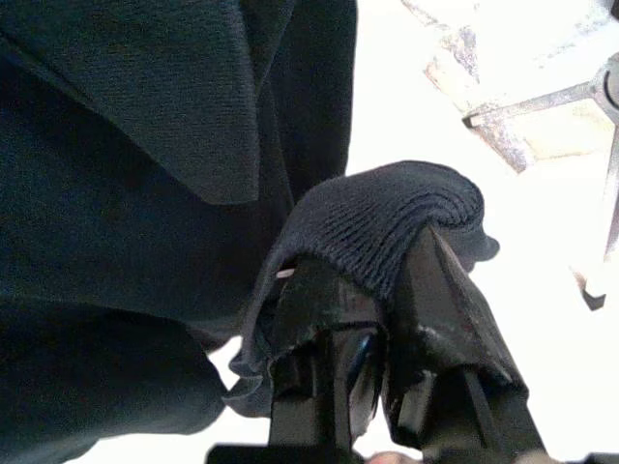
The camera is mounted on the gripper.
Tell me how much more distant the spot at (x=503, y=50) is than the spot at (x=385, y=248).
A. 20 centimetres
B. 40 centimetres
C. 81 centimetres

C

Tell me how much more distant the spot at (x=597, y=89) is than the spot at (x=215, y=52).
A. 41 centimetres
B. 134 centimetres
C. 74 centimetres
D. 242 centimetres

A

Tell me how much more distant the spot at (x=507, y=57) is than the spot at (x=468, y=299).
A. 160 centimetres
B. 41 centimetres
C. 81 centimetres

C

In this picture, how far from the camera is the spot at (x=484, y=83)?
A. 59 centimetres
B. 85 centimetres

B

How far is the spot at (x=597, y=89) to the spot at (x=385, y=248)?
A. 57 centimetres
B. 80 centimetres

A

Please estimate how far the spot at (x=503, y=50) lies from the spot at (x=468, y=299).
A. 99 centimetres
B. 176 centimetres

A

